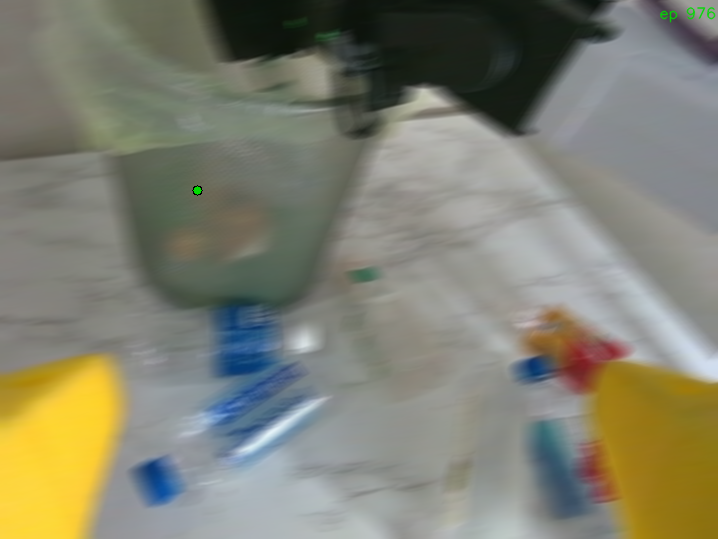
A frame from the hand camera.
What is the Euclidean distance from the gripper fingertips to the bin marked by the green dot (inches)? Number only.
11.8
